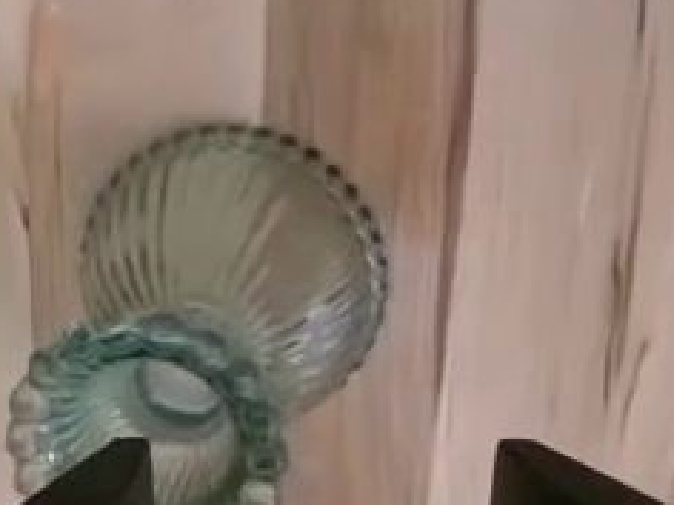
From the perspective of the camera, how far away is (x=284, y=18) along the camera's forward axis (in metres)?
0.19

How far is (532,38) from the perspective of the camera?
0.633 feet

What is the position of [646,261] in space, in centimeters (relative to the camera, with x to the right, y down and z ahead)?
(6.4, 0.2, 20.2)

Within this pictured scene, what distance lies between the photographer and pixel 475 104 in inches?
7.72

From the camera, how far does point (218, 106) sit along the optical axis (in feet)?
0.65

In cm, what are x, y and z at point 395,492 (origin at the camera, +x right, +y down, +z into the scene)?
(1.3, 5.6, 21.6)

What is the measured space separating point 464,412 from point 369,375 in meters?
0.02

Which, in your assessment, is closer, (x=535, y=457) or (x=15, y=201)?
(x=535, y=457)

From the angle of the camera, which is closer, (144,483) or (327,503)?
(144,483)

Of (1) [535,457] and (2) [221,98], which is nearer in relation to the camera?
(1) [535,457]

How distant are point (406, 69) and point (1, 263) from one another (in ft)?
0.33

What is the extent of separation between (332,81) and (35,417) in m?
0.11

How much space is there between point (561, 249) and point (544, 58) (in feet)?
0.13

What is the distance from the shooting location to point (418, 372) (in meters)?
0.21

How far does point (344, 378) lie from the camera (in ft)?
0.67

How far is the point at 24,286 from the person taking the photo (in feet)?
0.69

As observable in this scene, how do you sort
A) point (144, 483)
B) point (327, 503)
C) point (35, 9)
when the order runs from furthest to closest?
point (327, 503) → point (35, 9) → point (144, 483)

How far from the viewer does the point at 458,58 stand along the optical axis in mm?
194

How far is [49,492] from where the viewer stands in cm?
8.5

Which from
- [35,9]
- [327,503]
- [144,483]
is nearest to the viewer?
[144,483]

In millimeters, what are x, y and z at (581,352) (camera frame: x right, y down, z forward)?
(53, 22, 207)

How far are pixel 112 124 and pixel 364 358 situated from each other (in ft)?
0.25

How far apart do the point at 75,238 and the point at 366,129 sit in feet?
0.23
